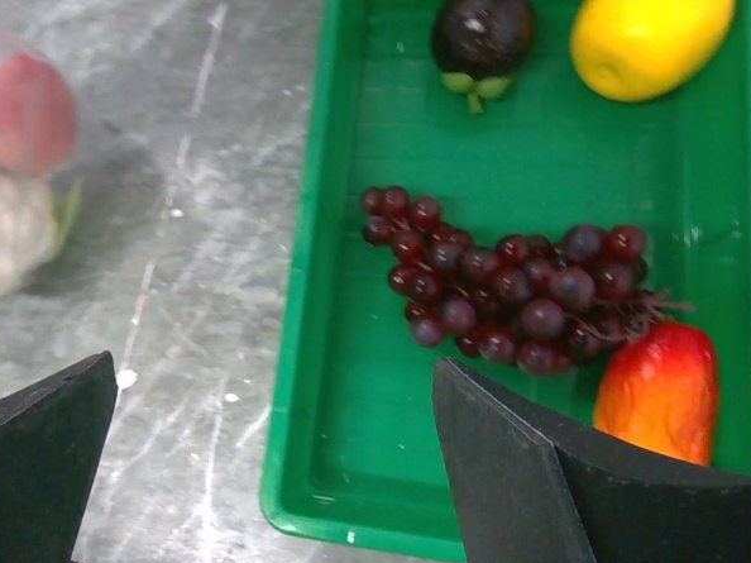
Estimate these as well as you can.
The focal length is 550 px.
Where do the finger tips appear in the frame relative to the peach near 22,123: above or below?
below
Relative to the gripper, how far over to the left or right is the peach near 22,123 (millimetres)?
166mm to the left
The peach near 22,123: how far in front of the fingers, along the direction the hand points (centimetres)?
22.2cm
